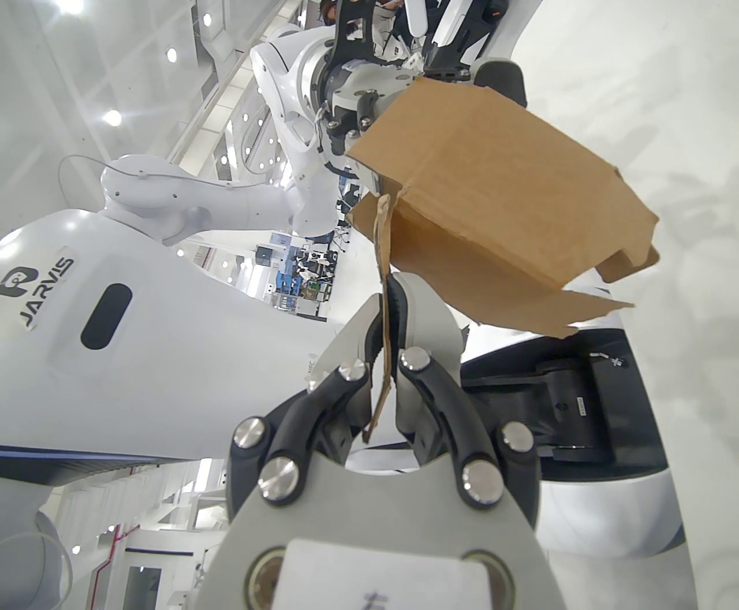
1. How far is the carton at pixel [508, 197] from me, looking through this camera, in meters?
~0.123 meters
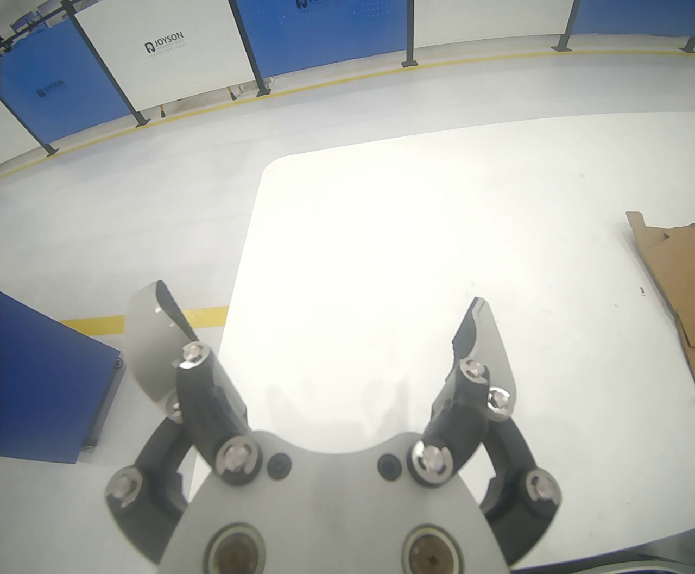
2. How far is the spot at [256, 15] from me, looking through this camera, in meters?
~2.164 meters
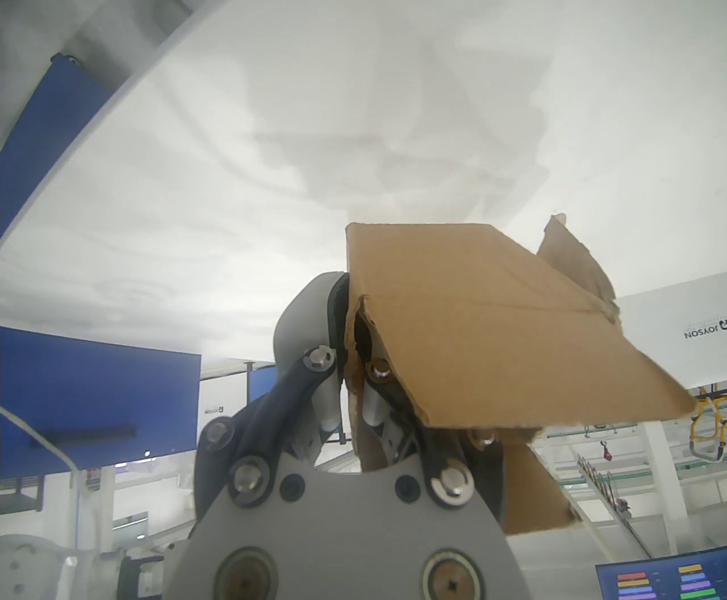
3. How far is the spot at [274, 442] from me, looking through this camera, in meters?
~0.067 meters
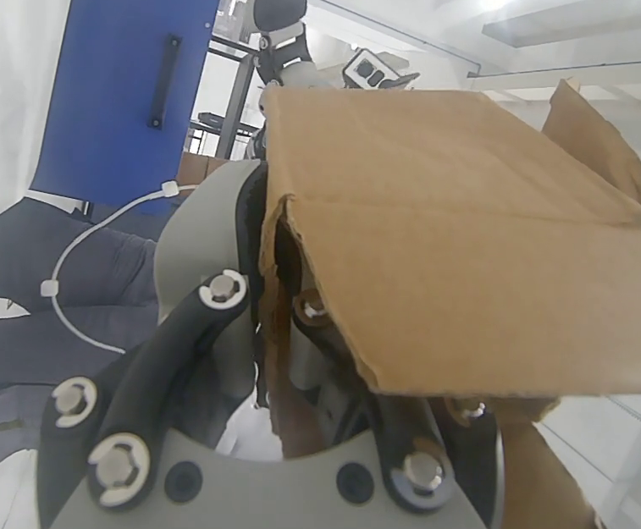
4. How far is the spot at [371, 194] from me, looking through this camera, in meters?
~0.098 meters
